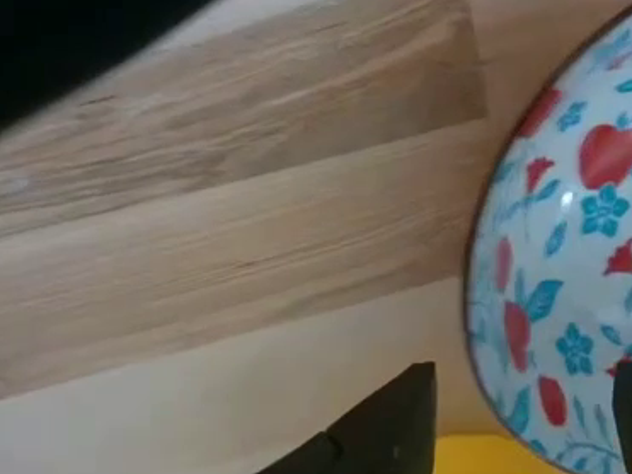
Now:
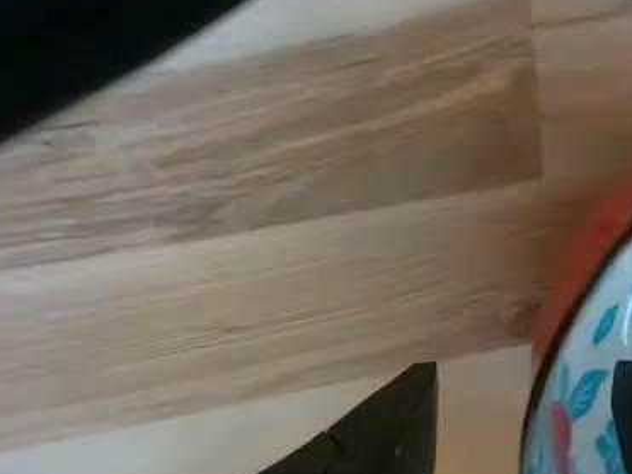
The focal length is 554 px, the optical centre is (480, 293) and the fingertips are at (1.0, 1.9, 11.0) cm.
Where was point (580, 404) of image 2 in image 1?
[537, 309]
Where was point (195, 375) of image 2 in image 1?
[219, 307]
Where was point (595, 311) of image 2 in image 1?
[544, 227]
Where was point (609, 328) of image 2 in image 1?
[559, 242]
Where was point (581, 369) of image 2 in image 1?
[536, 278]
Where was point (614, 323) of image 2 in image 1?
[564, 238]
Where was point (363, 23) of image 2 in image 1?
out of view
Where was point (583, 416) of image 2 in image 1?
[541, 319]
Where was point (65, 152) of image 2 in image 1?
[92, 123]
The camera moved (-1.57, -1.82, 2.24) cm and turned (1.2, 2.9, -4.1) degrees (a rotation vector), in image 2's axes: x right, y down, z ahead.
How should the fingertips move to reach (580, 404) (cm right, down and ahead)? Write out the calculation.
Match in image 1: (537, 309)
Lens distortion: small
Without the rotation = (537, 309) rotated by (-1.2, -2.9, 4.1) degrees = (507, 324)
Disparity in y = 324 - 404 = -80 px
Pixels from centre = 324 - 293 = 31 px
Depth = (focal length * move down - pixels from centre * move ahead) / disparity = (554 * (-1.82) - 31 * 2.24) / (-80) = (-1008.28 - 69.44) / (-80) = -1077.72 / (-80) = 13.5 cm
Right of the camera = (x - centre x) * depth / focal length = (580 - 480) * 13.5 / 554 = 2.4 cm
Down from the camera = (y - centre y) * depth / focal length = (404 - 293) * 13.5 / 554 = 2.7 cm
From the fingertips = (right, down, depth) - fingertips = (2.4, 2.7, 13.5) - (1.0, 1.9, 11.0) = (1.4, 0.8, 2.5) cm
Is that point where the fingertips would close? no
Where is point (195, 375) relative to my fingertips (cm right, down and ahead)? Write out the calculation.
Match in image 1: (219, 307)
Lens distortion: small
Without the rotation = (219, 307) rotated by (-1.2, -2.9, 4.1) degrees = (183, 299)
Disparity in y = 299 - 375 = -76 px
Pixels from centre = 299 - 293 = 6 px
Depth = (focal length * move down - pixels from centre * move ahead) / disparity = (554 * (-1.82) - 6 * 2.24) / (-76) = (-1008.28 - 13.44) / (-76) = -1021.72 / (-76) = 13.4 cm
Right of the camera = (x - centre x) * depth / focal length = (195 - 480) * 13.4 / 554 = -6.9 cm
Down from the camera = (y - centre y) * depth / focal length = (375 - 293) * 13.4 / 554 = 2.0 cm
From the fingertips = (right, down, depth) - fingertips = (-6.9, 2.0, 13.4) - (1.0, 1.9, 11.0) = (-7.9, 0.1, 2.4) cm
Is that point where the fingertips would close? no
